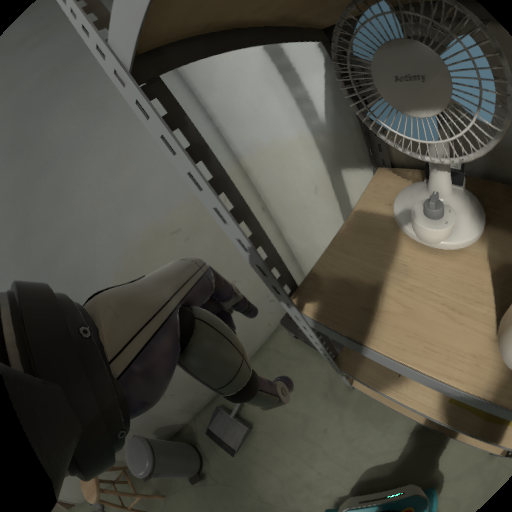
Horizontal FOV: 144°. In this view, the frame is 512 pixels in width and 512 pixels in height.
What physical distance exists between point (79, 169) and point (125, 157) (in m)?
0.17

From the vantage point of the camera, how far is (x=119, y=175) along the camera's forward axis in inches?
20.65

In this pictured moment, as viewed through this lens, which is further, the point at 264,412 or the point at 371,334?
the point at 264,412

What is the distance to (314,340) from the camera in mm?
336

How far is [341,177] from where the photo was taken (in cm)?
51.1

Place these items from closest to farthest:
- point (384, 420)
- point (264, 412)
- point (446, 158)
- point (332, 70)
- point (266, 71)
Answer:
point (446, 158) → point (332, 70) → point (266, 71) → point (384, 420) → point (264, 412)

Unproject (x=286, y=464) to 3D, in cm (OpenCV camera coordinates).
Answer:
(13.9, 95.1, 57.0)

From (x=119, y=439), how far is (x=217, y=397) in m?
1.27

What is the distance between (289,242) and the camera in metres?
1.04

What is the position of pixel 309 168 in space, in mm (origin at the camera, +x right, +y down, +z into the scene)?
(164, -268, 569)

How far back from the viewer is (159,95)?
12.4cm

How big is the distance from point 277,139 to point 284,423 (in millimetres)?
1183

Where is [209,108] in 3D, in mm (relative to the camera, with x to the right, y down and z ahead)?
(-175, -556, 612)

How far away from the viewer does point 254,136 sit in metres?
0.61

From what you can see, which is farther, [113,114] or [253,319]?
[253,319]

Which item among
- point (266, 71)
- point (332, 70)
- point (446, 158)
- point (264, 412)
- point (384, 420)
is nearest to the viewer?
point (446, 158)

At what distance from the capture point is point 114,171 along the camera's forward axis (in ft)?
1.67

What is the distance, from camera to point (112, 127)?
45.6cm

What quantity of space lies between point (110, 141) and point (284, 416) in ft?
4.40

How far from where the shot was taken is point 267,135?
568 mm

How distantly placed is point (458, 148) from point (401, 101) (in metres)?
0.28

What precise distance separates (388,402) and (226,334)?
0.87 meters

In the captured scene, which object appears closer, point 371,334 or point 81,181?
point 371,334
